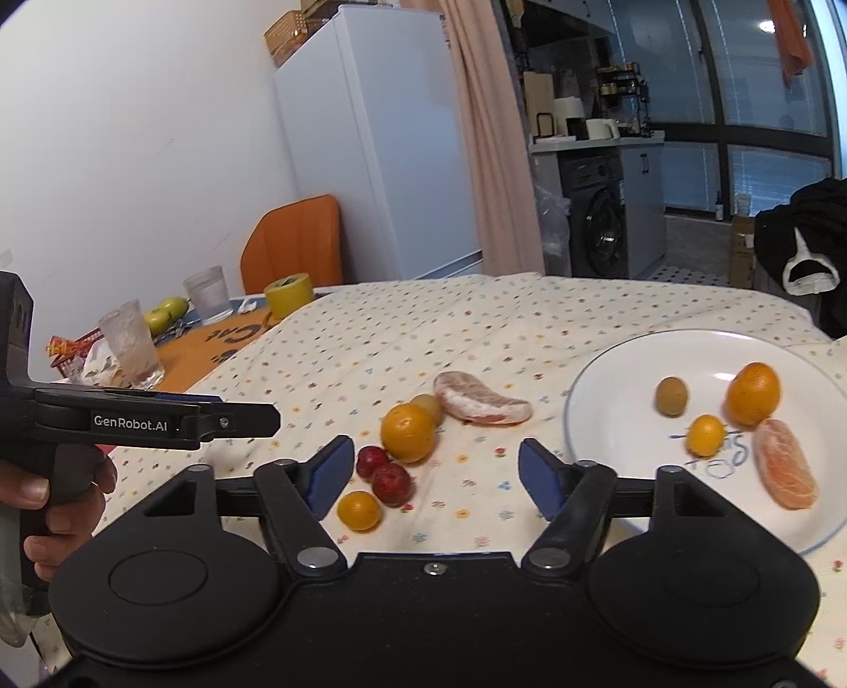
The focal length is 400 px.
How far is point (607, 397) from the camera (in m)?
0.246
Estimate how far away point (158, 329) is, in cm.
70.4
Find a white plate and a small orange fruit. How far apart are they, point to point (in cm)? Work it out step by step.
White plate: pixel (613, 424), depth: about 23.6 cm
Small orange fruit: pixel (407, 431), depth: about 25.1 cm
Offset in the image plane: about 13.4 cm
Depth offset = 25.1 - 23.6 = 1.5 cm
Total distance = sqrt(offset in the image plane^2 + depth offset^2) = sqrt(13.4^2 + 1.5^2) = 13.5 cm
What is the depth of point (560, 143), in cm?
139.6
